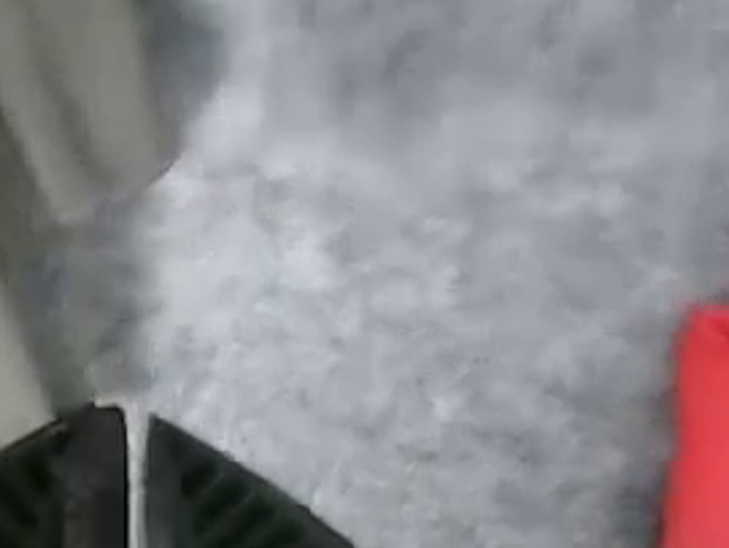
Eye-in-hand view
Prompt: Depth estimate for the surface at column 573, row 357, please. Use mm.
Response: I'd estimate 174 millimetres.

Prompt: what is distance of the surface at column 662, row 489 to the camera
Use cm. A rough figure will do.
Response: Its depth is about 19 centimetres.

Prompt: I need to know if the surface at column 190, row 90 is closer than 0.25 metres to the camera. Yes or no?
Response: yes

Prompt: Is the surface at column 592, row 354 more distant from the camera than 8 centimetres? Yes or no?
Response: yes

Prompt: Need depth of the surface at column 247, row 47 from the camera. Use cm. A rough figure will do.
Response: 15 centimetres, roughly.

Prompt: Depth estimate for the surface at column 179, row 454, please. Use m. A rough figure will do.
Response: It's roughly 0.12 metres from the lens.

